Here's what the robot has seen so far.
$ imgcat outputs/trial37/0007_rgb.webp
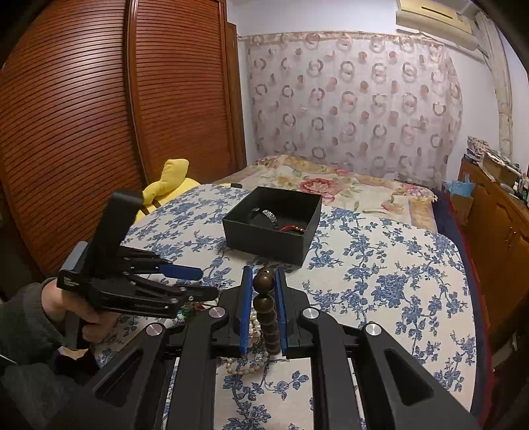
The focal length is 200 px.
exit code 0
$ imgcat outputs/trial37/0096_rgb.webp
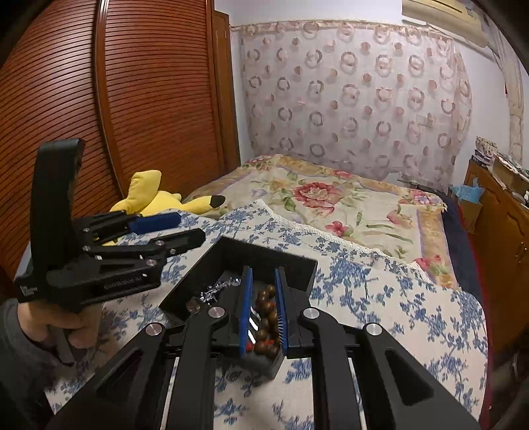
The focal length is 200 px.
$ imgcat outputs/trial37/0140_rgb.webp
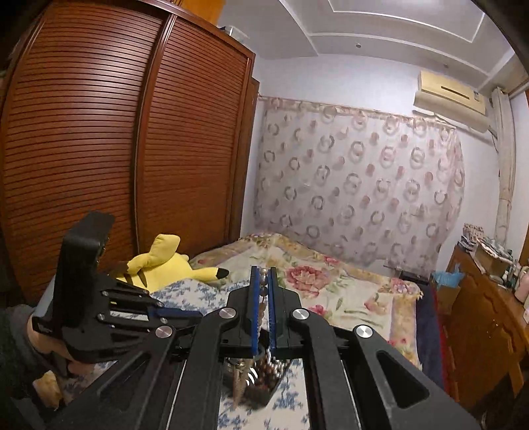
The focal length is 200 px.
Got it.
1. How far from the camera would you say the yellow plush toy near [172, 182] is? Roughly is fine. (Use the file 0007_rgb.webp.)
712 mm.
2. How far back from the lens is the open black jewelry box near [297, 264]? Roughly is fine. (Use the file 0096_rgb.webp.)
229 mm.
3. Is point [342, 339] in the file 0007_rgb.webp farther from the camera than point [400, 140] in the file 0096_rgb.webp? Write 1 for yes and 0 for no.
0
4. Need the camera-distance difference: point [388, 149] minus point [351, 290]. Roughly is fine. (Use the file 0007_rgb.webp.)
1407 mm.
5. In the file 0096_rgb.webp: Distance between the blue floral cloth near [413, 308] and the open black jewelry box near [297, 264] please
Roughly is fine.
176 mm.
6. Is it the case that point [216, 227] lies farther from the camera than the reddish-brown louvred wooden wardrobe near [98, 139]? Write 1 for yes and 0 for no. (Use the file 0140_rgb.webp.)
1
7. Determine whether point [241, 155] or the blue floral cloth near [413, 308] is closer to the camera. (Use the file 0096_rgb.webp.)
The blue floral cloth near [413, 308].
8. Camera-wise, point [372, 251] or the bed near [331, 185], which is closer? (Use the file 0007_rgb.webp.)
Point [372, 251].
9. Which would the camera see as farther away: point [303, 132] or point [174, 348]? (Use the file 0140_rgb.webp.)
Point [303, 132].
